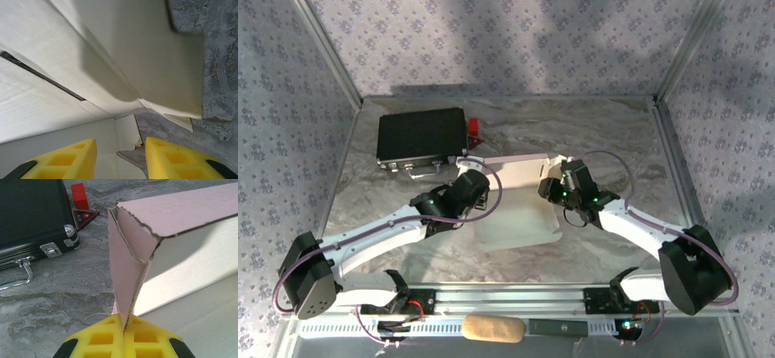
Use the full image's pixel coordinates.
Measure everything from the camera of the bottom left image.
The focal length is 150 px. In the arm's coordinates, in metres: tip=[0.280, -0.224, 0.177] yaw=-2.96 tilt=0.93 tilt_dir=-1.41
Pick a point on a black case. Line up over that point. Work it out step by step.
Black case: pixel (29, 212)
Spot straight below the gripper: (122, 323)
Gap right in the picture ≈ -0.168 m
Gap up in the picture ≈ 0.201 m
Picture right, in the arm's axes = (cos(yaw), sin(yaw)) = (cos(-2.96), sin(-2.96)) = (-0.984, -0.181)
Picture up, in the arm's axes = (-sin(yaw), cos(yaw)) = (0.181, -0.984)
Move = gap right · picture right + gap up · picture up = -0.168 · (-0.984, -0.181) + 0.201 · (0.181, -0.984) = (0.202, -0.167) m
Goal = tip + move = (0.280, -0.224) + (0.202, -0.167) = (0.482, -0.391) m
Distance to move = √(0.202² + (-0.167)²) = 0.262 m
Lined up to begin with (within 0.02 m)? 0.262 ≥ 0.02, so no
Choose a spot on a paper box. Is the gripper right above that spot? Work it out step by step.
Paper box: pixel (127, 272)
Spot straight below the gripper: (122, 323)
Gap right in the picture ≈ 0.001 m
Gap up in the picture ≈ 0.014 m
Picture right, in the arm's axes = (cos(yaw), sin(yaw)) = (cos(-2.96), sin(-2.96)) = (-0.984, -0.181)
Picture up, in the arm's axes = (-sin(yaw), cos(yaw)) = (0.181, -0.984)
Move = gap right · picture right + gap up · picture up = 0.001 · (-0.984, -0.181) + 0.014 · (0.181, -0.984) = (0.002, -0.014) m
Goal = tip + move = (0.280, -0.224) + (0.002, -0.014) = (0.282, -0.238) m
Distance to move = √(0.002² + (-0.014)²) = 0.014 m
Lined up (within 0.02 m)? 0.014 < 0.02, so yes
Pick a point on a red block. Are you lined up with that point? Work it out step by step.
Red block: pixel (78, 195)
Spot straight below the gripper: (122, 323)
Gap right in the picture ≈ -0.098 m
Gap up in the picture ≈ 0.291 m
Picture right, in the arm's axes = (cos(yaw), sin(yaw)) = (cos(-2.96), sin(-2.96)) = (-0.984, -0.181)
Picture up, in the arm's axes = (-sin(yaw), cos(yaw)) = (0.181, -0.984)
Move = gap right · picture right + gap up · picture up = -0.098 · (-0.984, -0.181) + 0.291 · (0.181, -0.984) = (0.149, -0.269) m
Goal = tip + move = (0.280, -0.224) + (0.149, -0.269) = (0.429, -0.493) m
Distance to move = √(0.149² + (-0.269)²) = 0.308 m
Lined up (within 0.02 m)? 0.308 ≥ 0.02, so no
